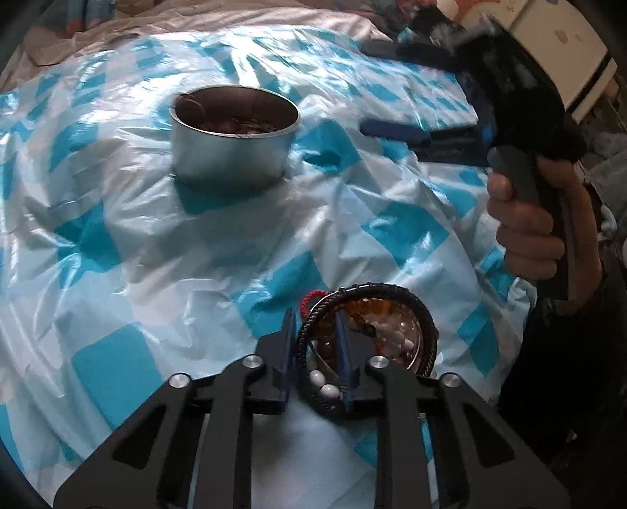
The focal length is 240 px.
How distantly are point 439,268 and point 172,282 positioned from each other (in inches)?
7.11

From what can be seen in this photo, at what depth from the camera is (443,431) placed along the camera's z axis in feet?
0.17

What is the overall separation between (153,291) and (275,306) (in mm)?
73

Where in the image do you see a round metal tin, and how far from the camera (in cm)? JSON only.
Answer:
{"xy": [231, 157], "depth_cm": 13.4}

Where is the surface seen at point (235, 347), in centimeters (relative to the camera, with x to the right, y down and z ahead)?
(-3.9, 4.8, 11.3)

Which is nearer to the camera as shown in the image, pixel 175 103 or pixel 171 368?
pixel 171 368

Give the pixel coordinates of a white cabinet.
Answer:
(572, 51)

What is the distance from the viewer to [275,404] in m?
0.07

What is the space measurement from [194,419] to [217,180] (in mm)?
138

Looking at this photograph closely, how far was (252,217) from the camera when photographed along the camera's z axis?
6.03 inches

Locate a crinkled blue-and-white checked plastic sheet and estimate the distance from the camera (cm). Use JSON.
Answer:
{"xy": [149, 274], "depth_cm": 12.0}

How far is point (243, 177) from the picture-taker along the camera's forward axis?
0.498ft

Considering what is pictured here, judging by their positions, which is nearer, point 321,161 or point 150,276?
point 150,276

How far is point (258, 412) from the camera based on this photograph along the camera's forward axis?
0.220 feet

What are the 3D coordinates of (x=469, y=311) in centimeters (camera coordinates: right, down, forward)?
(11.9, 4.3, 15.0)

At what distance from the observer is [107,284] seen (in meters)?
0.11

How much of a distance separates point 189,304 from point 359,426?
11.3cm

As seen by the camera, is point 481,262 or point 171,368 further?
point 481,262

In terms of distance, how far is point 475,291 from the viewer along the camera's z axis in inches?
6.15

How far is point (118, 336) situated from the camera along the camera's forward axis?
0.273ft
